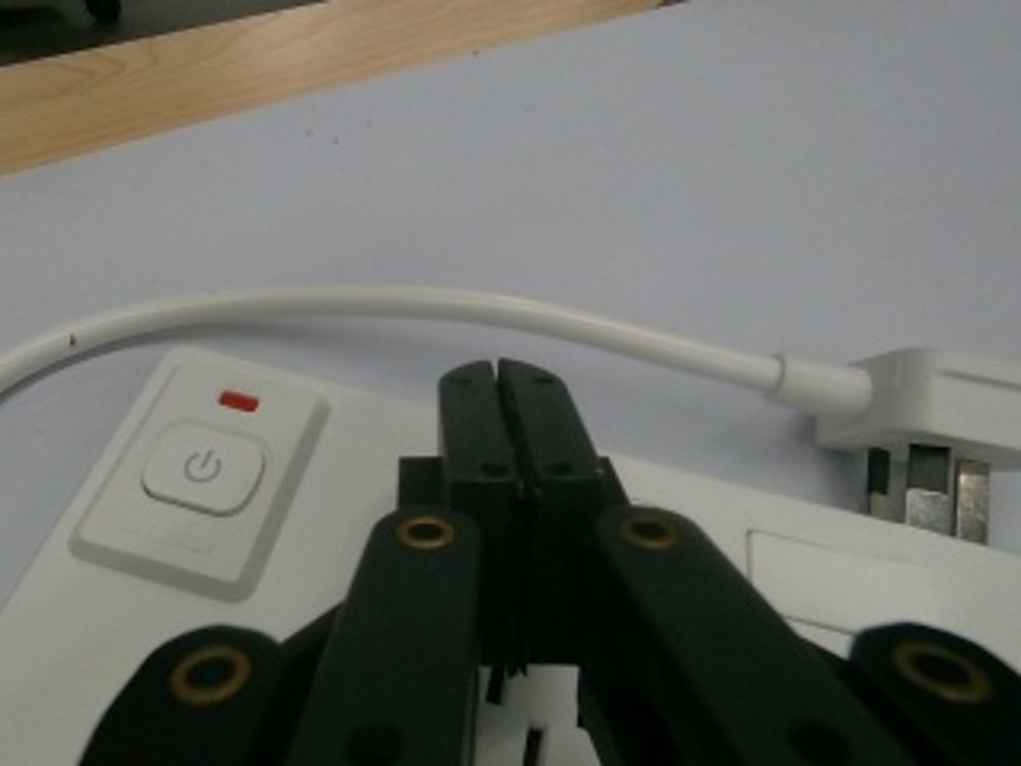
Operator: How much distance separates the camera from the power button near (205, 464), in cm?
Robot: 11.0
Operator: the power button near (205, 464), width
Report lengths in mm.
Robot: 18
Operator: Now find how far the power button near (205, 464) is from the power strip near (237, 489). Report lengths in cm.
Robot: 0.7
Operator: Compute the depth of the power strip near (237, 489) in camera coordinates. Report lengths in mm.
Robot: 108
